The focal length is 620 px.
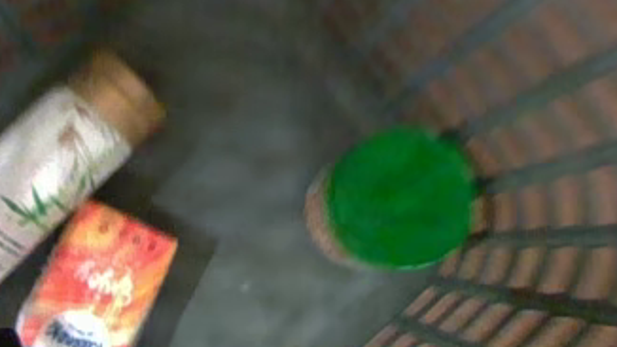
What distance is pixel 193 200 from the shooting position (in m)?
0.351

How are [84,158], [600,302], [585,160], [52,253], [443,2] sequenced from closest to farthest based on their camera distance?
[600,302] → [585,160] → [443,2] → [84,158] → [52,253]

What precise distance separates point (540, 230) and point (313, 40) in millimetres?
175

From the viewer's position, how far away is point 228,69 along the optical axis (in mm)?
364

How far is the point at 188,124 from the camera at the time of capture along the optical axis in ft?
1.168

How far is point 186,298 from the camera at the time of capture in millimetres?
343

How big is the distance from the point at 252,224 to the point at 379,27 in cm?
13.1

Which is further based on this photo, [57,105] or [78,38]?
[78,38]

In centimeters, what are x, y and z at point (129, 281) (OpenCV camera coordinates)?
(-8.8, 5.3, 31.2)

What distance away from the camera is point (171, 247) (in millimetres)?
318

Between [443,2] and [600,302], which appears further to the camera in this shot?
[443,2]

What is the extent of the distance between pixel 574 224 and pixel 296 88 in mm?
179

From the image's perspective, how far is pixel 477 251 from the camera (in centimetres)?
32.3

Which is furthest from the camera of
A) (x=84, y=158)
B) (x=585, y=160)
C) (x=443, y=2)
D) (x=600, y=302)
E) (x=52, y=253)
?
(x=52, y=253)

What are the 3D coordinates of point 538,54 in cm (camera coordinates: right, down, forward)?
(9.4, -4.9, 24.4)

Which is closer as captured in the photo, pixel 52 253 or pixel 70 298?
pixel 70 298

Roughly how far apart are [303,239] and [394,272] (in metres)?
0.056

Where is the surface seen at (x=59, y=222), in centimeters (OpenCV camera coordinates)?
(-12.3, 2.4, 31.1)

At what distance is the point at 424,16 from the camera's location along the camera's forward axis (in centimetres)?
28.7

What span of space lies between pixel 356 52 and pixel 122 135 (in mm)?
137

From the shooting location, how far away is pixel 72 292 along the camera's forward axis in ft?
1.014

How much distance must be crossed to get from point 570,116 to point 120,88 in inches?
8.44

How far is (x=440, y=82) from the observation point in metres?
0.304
